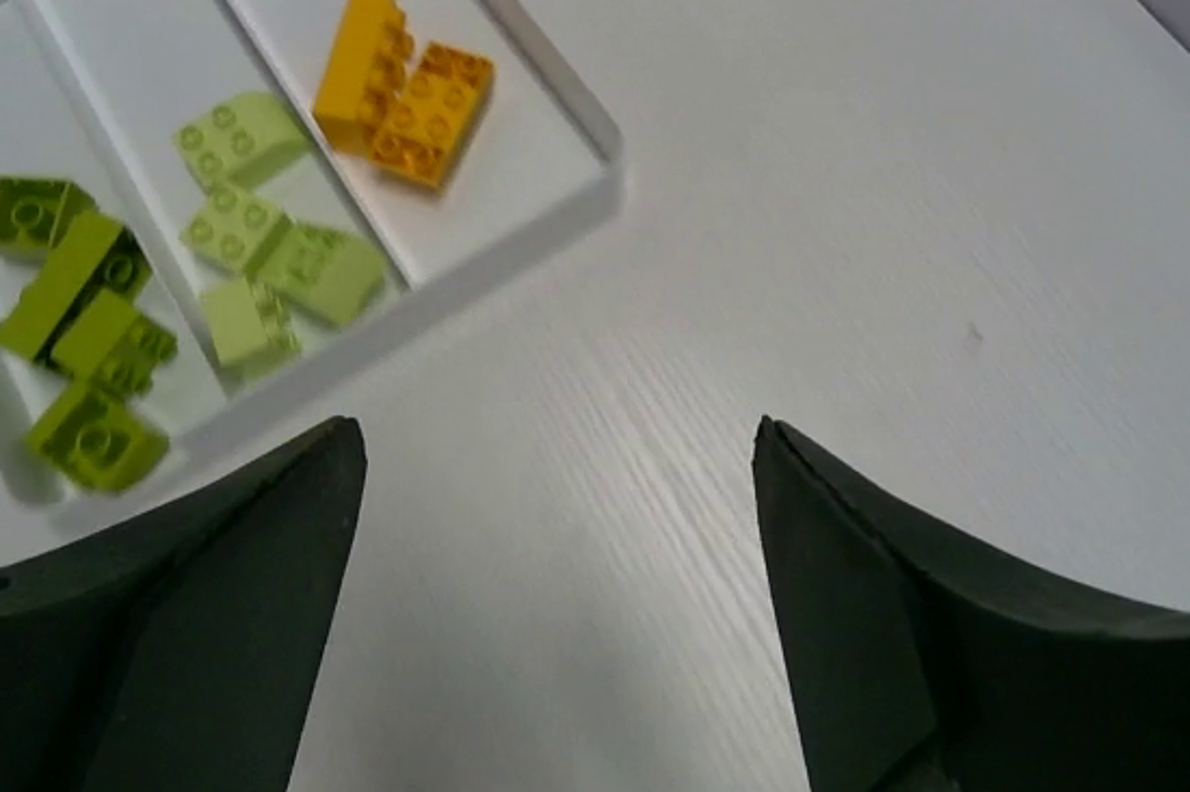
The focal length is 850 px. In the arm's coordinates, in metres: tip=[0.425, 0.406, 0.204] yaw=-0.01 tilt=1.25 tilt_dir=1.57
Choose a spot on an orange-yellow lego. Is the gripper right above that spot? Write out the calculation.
Orange-yellow lego: pixel (364, 74)
Spot straight below the gripper: (587, 559)
Error right in the image ≈ -0.092 m
Error up in the image ≈ 0.190 m
Image right, in the arm's axes = (cos(yaw), sin(yaw)) = (cos(-0.01), sin(-0.01)) = (1.000, -0.010)
Image up, in the arm's axes = (-sin(yaw), cos(yaw)) = (0.010, 1.000)
Move = error right * image right + error up * image up = -0.092 * (1.000, -0.010) + 0.190 * (0.010, 1.000) = (-0.090, 0.191) m
New position = tip + move = (0.425, 0.406) + (-0.090, 0.191) = (0.335, 0.597) m
Distance to move = sqrt((-0.090)^2 + 0.191^2) = 0.211 m
Lined up (within 0.02 m)? 0.211 >= 0.02, so no
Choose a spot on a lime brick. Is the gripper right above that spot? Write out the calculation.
Lime brick: pixel (85, 436)
Spot straight below the gripper: (587, 559)
Error right in the image ≈ -0.188 m
Error up in the image ≈ 0.042 m
Image right, in the arm's axes = (cos(yaw), sin(yaw)) = (cos(-0.01), sin(-0.01)) = (1.000, -0.010)
Image up, in the arm's axes = (-sin(yaw), cos(yaw)) = (0.010, 1.000)
Move = error right * image right + error up * image up = -0.188 * (1.000, -0.010) + 0.042 * (0.010, 1.000) = (-0.188, 0.044) m
New position = tip + move = (0.425, 0.406) + (-0.188, 0.044) = (0.237, 0.450) m
Distance to move = sqrt((-0.188)^2 + 0.044^2) = 0.193 m
Lined up (within 0.02 m)? 0.193 >= 0.02, so no
